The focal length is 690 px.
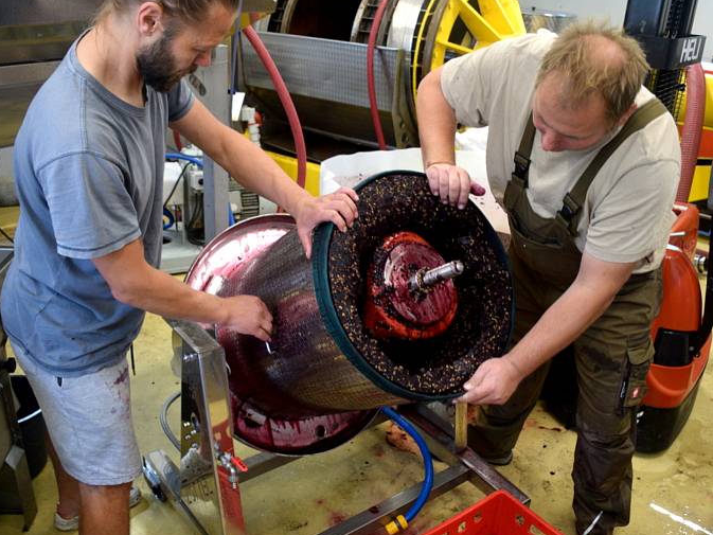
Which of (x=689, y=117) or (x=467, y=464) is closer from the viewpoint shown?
(x=467, y=464)

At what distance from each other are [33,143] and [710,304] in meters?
1.74

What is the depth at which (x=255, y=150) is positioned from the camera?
1.45 m

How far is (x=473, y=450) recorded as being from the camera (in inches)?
75.6

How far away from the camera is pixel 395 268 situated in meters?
1.16

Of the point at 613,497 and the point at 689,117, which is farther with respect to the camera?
the point at 689,117

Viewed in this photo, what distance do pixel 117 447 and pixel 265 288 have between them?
1.43 ft

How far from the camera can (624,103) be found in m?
1.21

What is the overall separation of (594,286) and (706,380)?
1.50 metres

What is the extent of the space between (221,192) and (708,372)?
1.90 m

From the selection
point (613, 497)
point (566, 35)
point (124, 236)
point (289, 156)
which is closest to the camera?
point (124, 236)

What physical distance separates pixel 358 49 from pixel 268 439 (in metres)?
1.97

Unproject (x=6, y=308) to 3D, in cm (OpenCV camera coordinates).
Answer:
(-66, 8, 130)

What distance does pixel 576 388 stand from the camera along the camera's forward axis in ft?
7.18

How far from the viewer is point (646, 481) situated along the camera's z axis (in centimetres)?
203

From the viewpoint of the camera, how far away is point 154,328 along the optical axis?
2.59m

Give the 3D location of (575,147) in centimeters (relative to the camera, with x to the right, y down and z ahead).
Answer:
(42, -23, 131)

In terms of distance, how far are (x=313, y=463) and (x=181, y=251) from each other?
51.6 inches

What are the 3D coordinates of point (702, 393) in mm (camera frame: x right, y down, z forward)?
(1239, 451, 2437)

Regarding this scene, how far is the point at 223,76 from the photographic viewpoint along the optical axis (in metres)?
2.11

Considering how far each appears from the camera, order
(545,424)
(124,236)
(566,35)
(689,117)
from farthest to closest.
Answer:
(689,117) > (545,424) > (566,35) > (124,236)

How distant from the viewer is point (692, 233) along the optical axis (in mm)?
2111
